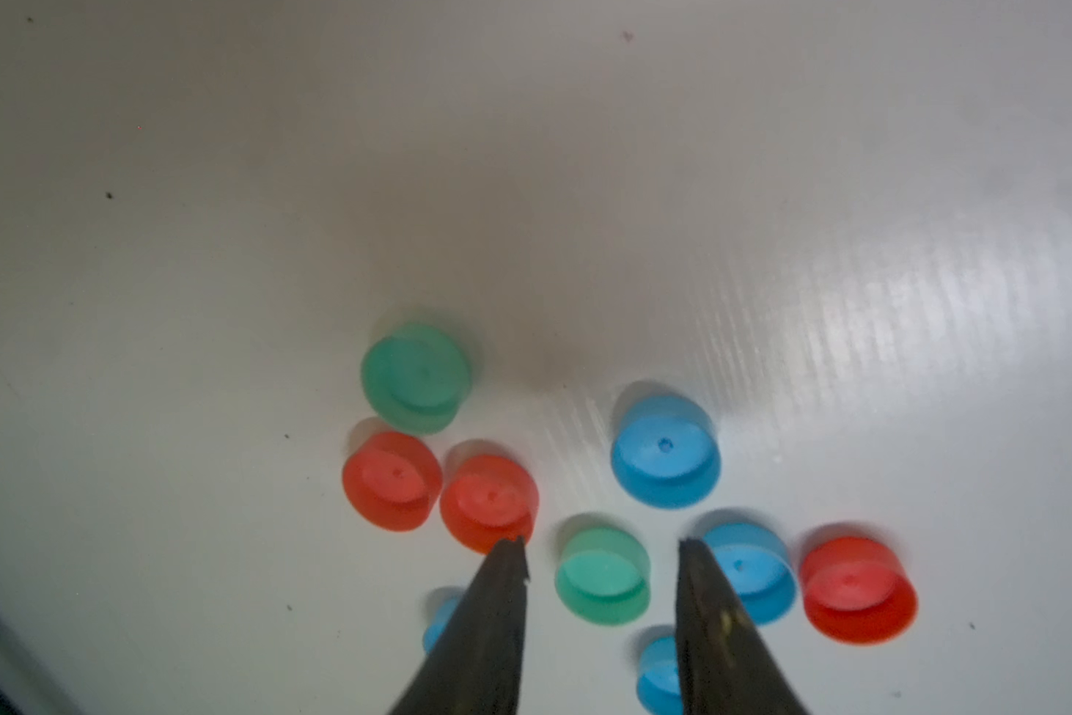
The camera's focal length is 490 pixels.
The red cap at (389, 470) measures 26 millimetres across.
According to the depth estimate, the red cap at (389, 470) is 134 millimetres from the camera.
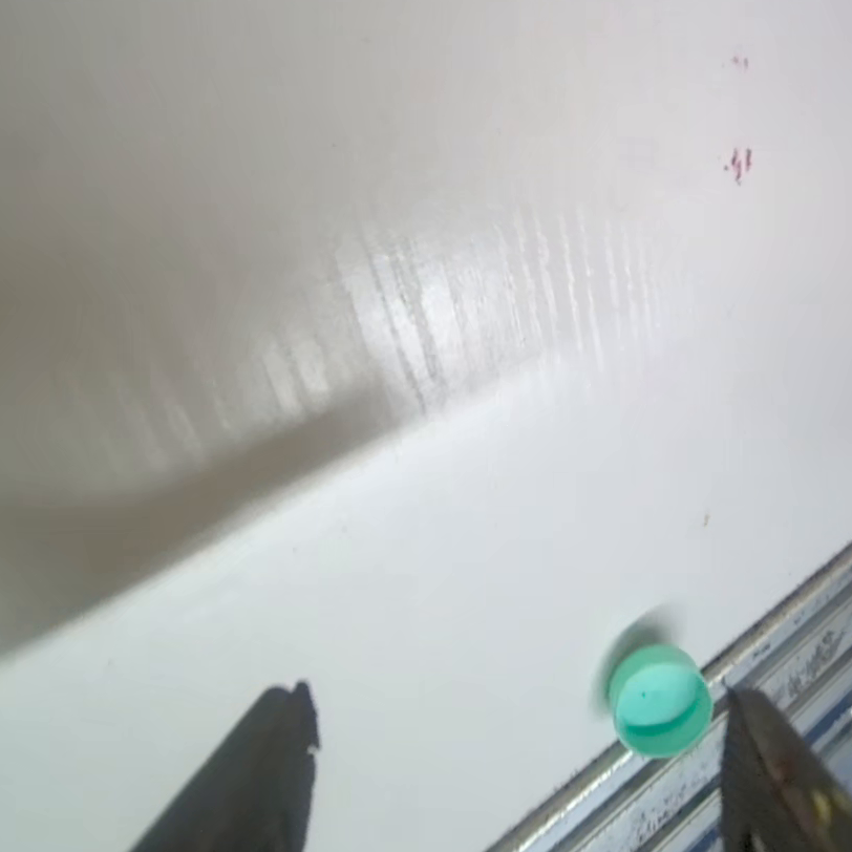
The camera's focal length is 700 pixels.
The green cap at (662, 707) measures 27 millimetres across.
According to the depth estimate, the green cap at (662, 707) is 189 millimetres from the camera.
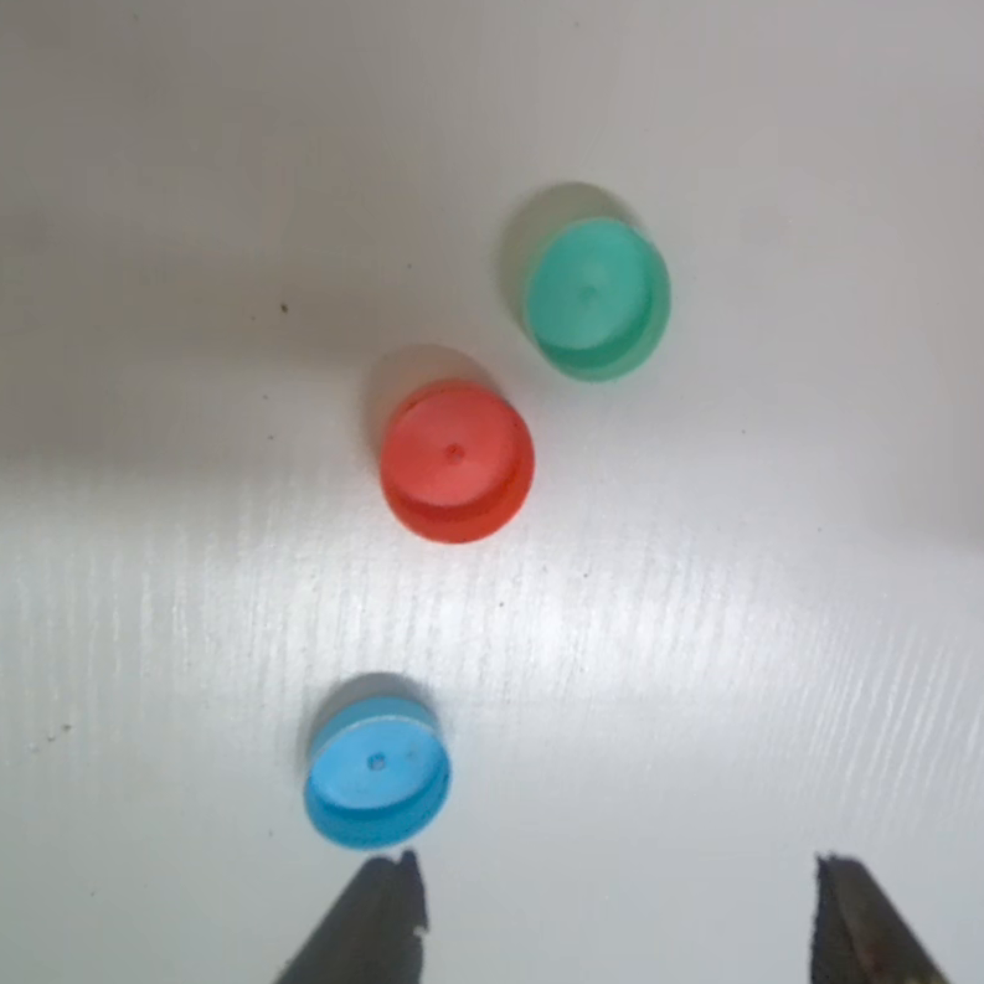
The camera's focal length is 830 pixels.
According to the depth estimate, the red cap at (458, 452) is 146 millimetres from the camera.
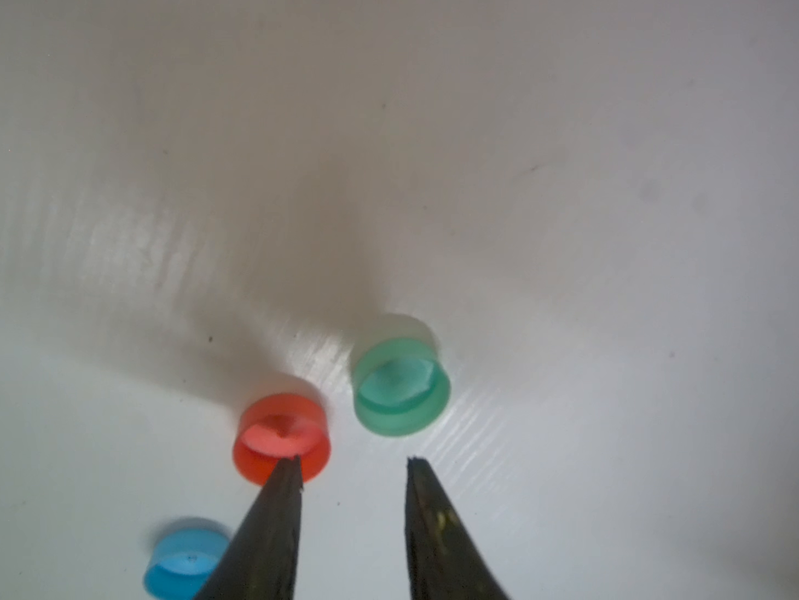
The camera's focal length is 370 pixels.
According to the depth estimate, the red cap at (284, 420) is 99 millimetres from the camera.
